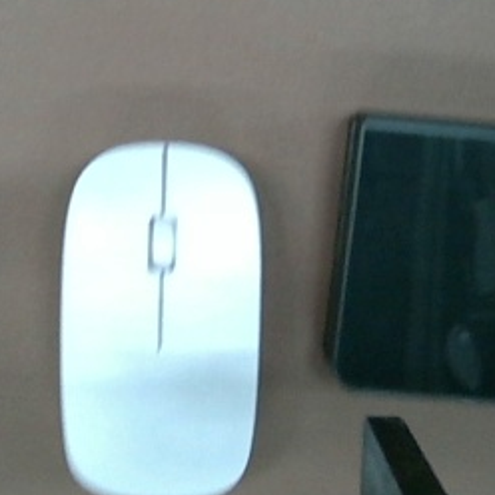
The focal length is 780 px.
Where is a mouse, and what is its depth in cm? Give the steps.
Position in the image: (162, 240)
Edges: (60, 322), (260, 322)
Apparent size = 260 − 60 = 200 px
Physical size ≈ 5.7 cm
Depth = focal length × physical size / apparent size = 780 × 5.7 / 200 = 22.2 cm
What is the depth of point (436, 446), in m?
0.246
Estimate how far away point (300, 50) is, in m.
0.231
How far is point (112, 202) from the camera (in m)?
0.219
